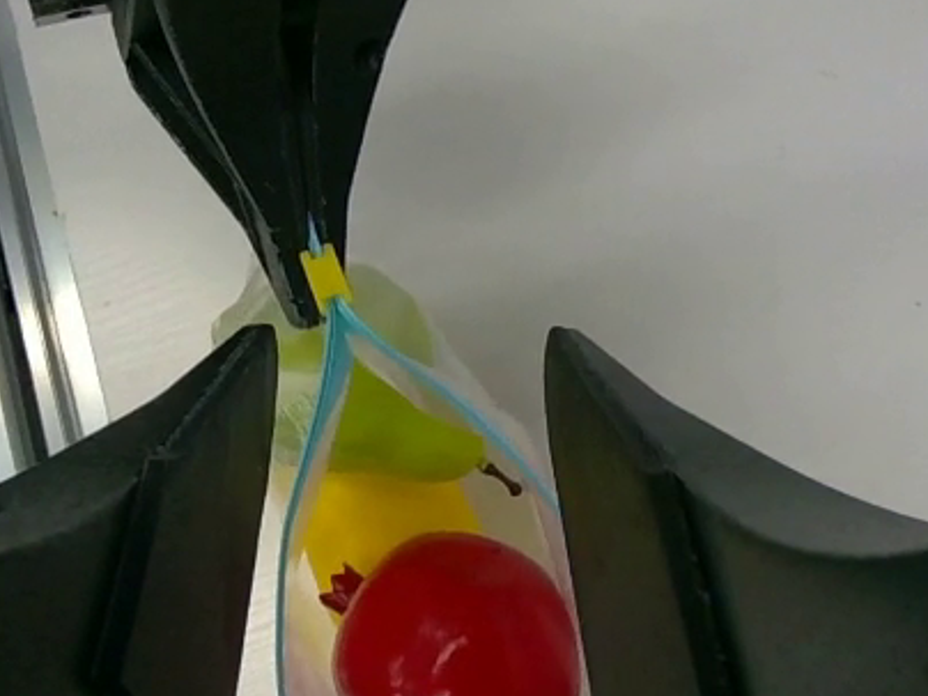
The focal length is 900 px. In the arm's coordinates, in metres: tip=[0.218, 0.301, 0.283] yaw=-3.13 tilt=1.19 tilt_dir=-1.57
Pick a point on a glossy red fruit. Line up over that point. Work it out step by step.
Glossy red fruit: at (458, 674)
Going straight down, the gripper lands at: (400, 461)
Offset right in the picture ≈ 0.016 m
Offset up in the picture ≈ -0.069 m
Picture right, in the arm's axes = (cos(yaw), sin(yaw)) = (cos(-3.13), sin(-3.13)) = (-1.000, -0.012)
Picture up, in the arm's axes = (-sin(yaw), cos(yaw)) = (0.012, -1.000)
Move = offset right × picture right + offset up × picture up = 0.016 × (-1.000, -0.012) + (-0.069) × (0.012, -1.000) = (-0.017, 0.069) m
Target = tip + move = (0.218, 0.301) + (-0.017, 0.069) = (0.201, 0.370) m
Distance to move = √((-0.017)² + 0.069²) = 0.071 m
Lined up already (within 0.02 m)? 0.071 ≥ 0.02, so no
